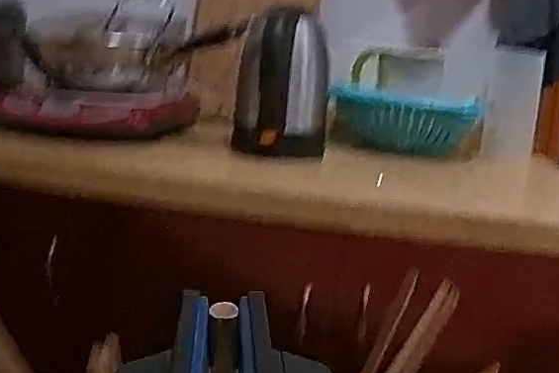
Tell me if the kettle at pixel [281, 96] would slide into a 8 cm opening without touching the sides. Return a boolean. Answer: False
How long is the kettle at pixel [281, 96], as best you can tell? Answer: Roughly 21.8 cm
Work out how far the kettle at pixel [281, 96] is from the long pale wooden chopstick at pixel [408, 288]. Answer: Roughly 32.9 cm
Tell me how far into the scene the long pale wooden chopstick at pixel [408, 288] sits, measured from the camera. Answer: Roughly 74.2 cm
